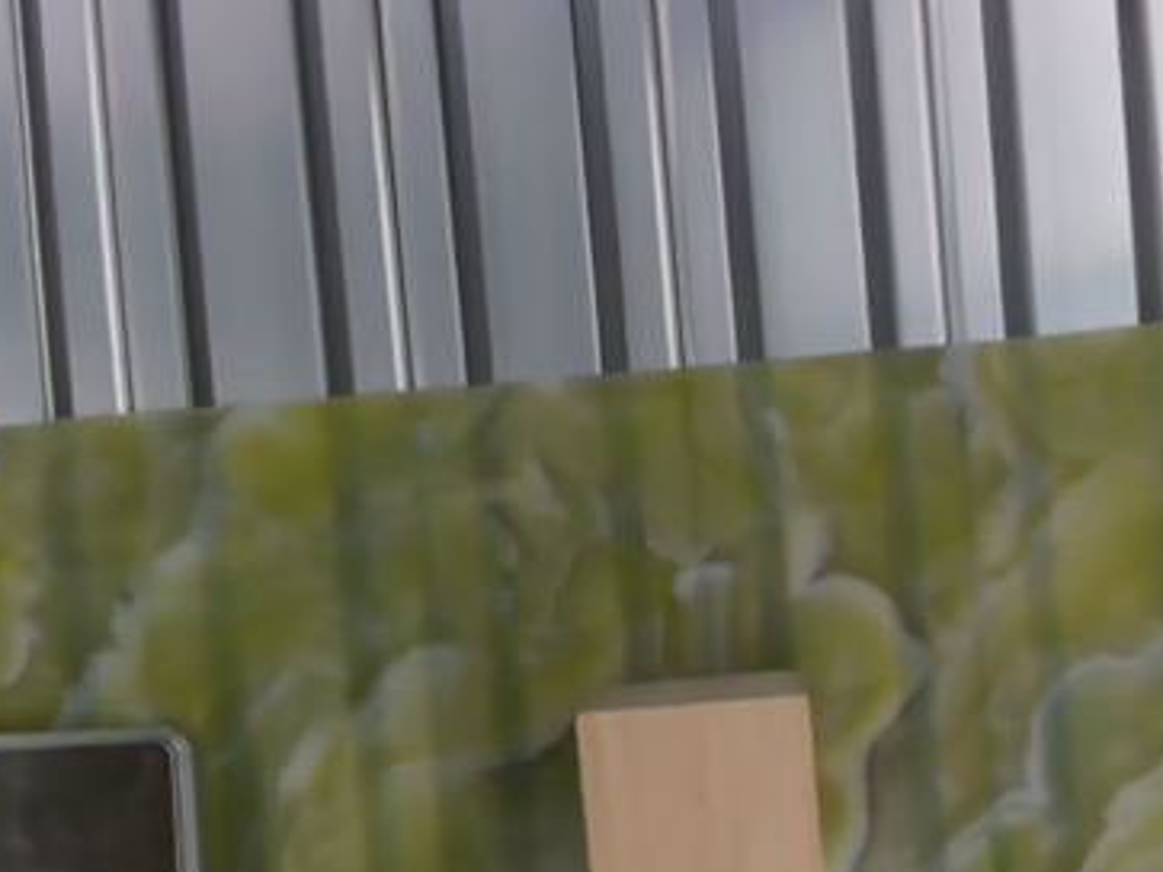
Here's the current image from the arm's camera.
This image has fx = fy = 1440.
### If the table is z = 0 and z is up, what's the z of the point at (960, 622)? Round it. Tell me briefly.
It's 0 cm up.

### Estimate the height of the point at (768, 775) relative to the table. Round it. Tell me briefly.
Its height is 6 cm.

